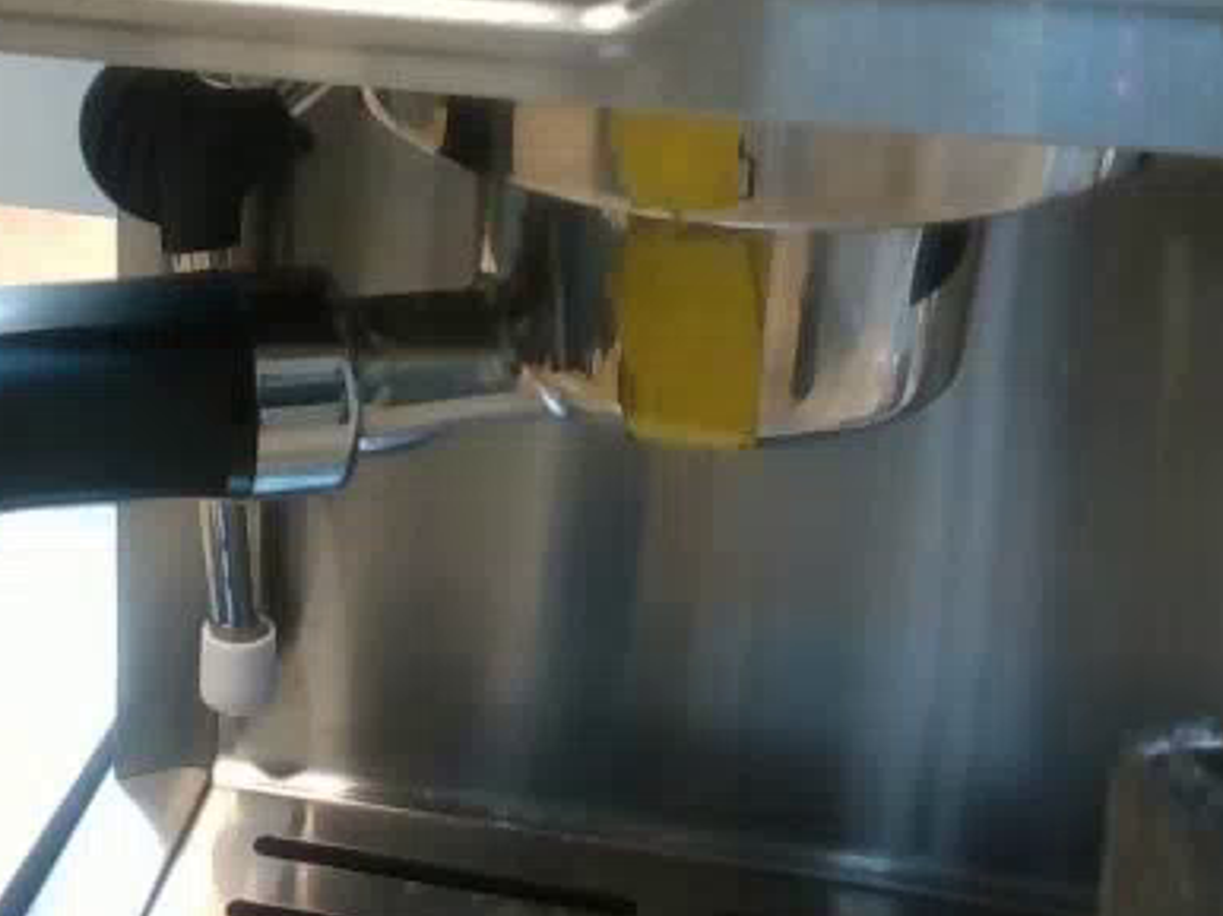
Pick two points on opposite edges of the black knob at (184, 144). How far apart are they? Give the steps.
True span: about 2.8 cm
Endpoints: (96, 79), (252, 194)
Span in pixels = sqrt((252 - 96)^2 + (194 - 79)^2) = 194 px
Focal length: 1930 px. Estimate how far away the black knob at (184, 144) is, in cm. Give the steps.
Depth = focal length * true span / span in pixels = 1930 * 2.8 / 194 = 27.9 cm
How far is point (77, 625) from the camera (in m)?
0.403
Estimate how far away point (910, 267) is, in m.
0.215
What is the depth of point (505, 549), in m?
0.321
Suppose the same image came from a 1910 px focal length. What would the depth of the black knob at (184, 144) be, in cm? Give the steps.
Depth = focal length * true span / span in pixels = 1910 * 2.8 / 194 = 27.6 cm
